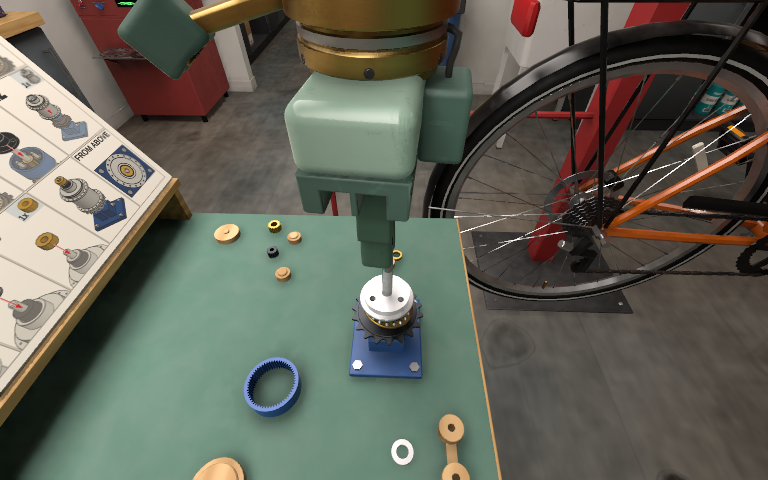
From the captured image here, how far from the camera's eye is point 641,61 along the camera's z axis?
0.51 m

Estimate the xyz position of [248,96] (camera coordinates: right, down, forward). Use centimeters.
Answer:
(-115.0, -121.8, 286.9)

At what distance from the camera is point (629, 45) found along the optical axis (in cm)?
50.5

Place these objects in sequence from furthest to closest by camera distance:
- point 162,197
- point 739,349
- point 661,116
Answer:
1. point 661,116
2. point 739,349
3. point 162,197

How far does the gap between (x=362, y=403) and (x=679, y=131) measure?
10.306ft

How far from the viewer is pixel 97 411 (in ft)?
1.14

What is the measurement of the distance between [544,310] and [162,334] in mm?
1372

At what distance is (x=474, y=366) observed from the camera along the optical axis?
0.38m

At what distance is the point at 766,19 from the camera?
234.8cm

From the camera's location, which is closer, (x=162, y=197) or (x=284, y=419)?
(x=284, y=419)

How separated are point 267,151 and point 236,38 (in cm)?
111.5

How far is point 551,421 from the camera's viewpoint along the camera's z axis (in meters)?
1.12

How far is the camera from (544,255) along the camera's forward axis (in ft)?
5.05

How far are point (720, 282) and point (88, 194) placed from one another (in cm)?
216.6

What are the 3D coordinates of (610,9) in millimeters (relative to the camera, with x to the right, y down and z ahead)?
(1117, -1137, 1668)

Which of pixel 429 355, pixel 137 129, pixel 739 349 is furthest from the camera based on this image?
pixel 137 129

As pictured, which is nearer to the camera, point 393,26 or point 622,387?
point 393,26

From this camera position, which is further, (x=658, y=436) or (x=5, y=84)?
(x=658, y=436)

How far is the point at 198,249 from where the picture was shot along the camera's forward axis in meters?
0.50

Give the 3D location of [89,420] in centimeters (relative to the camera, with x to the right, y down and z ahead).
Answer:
(-29.8, 18.3, 34.2)

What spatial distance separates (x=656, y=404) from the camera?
115.2cm

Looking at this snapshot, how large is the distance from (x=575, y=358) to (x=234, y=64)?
10.198ft

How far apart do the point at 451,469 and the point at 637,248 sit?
1797mm
